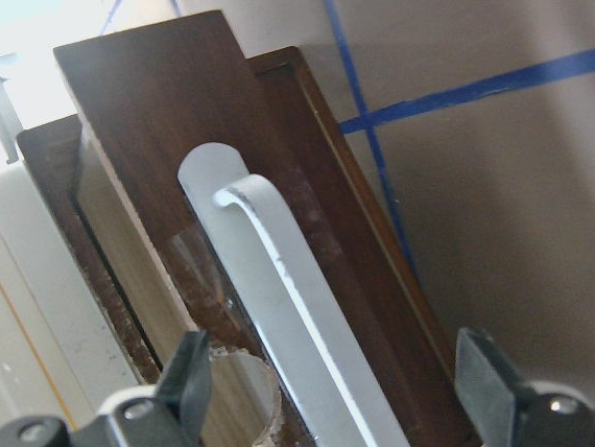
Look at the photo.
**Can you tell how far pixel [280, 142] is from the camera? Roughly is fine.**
The depth is 22 cm.

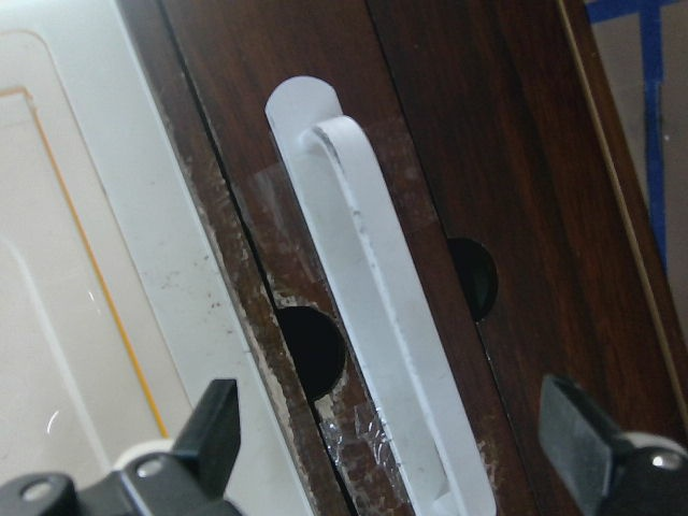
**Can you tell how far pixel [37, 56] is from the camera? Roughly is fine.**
The depth is 17 cm.

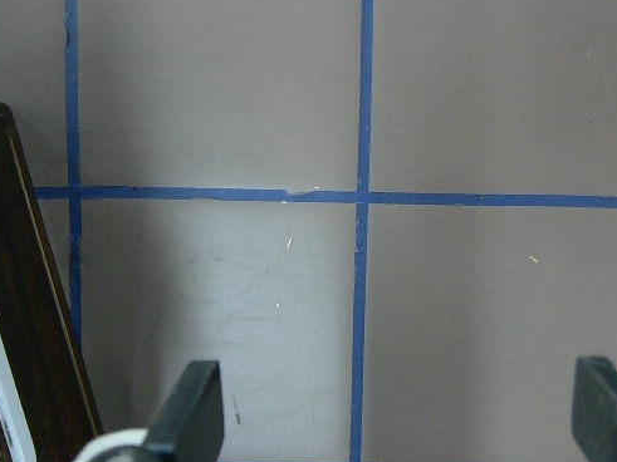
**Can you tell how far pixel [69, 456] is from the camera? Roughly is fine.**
The depth is 45 cm.

